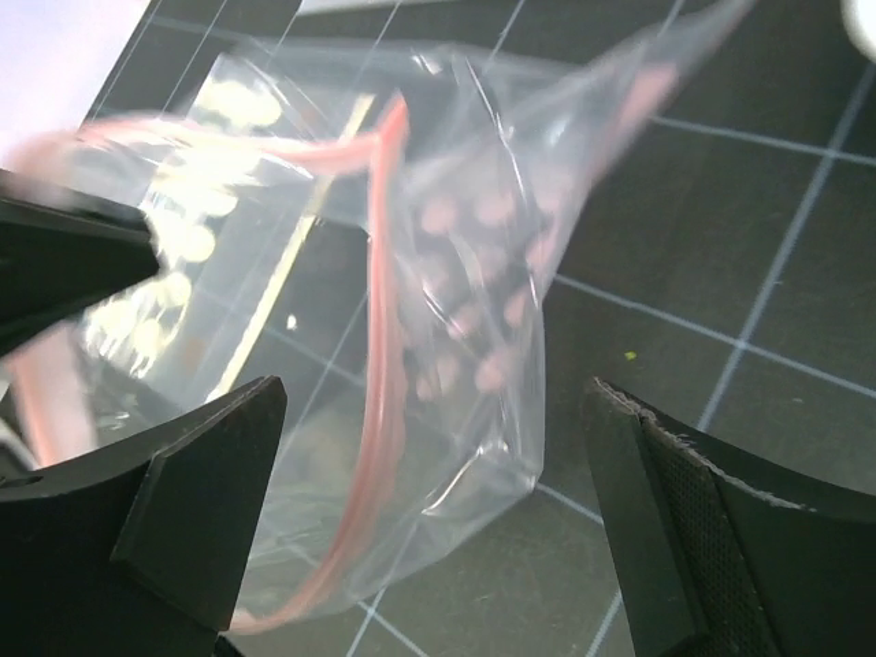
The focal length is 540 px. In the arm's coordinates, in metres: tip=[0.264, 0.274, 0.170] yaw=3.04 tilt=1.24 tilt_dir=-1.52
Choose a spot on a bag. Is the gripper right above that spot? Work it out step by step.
Bag: at (479, 315)
Going straight down, the gripper lands at: (552, 449)
Error right in the picture ≈ -0.031 m
Error up in the picture ≈ 0.072 m
Picture right, in the arm's axes = (cos(yaw), sin(yaw)) = (cos(3.04), sin(3.04)) = (-0.995, 0.101)
Picture up, in the arm's axes = (-sin(yaw), cos(yaw)) = (-0.101, -0.995)
Move = error right × picture right + error up × picture up = -0.031 × (-0.995, 0.101) + 0.072 × (-0.101, -0.995) = (0.024, -0.075) m
Target = tip + move = (0.264, 0.274) + (0.024, -0.075) = (0.288, 0.199) m
Length of the move = √(0.024² + (-0.075)²) = 0.079 m
Lined up (within 0.02 m)? 0.079 ≥ 0.02, so no
